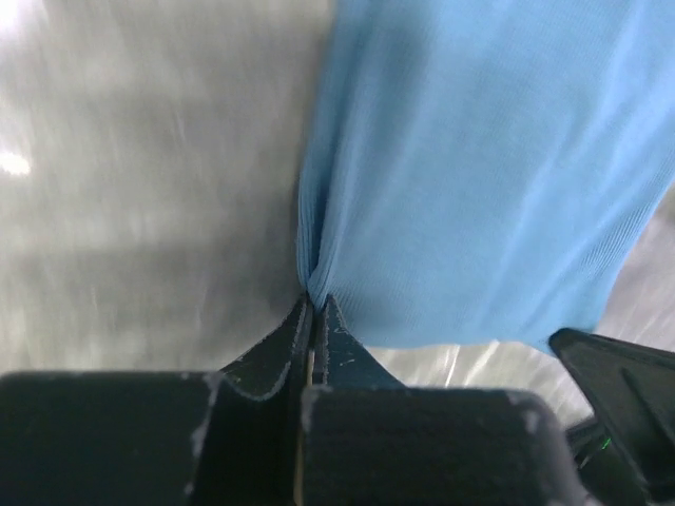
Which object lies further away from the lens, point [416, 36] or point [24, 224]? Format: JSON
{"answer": "point [416, 36]"}

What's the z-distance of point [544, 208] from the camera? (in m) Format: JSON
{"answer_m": 0.198}

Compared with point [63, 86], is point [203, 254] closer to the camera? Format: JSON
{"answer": false}

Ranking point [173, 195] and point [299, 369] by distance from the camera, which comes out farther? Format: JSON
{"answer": "point [173, 195]"}

